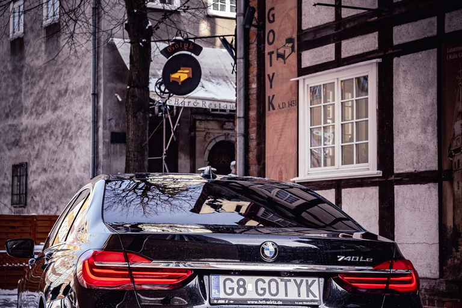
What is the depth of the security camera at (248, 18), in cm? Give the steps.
Edges: (251, 6), (246, 28)
Real size ~ 41.6 cm
Size in pixels = sqrt((251 - 246)**2 + (28 - 6)**2) = 23 px
Focal length ~ 760 px
Distance = focal length * real size / size in pixels = 760 * 41.6 / 23 = 1374.6 cm
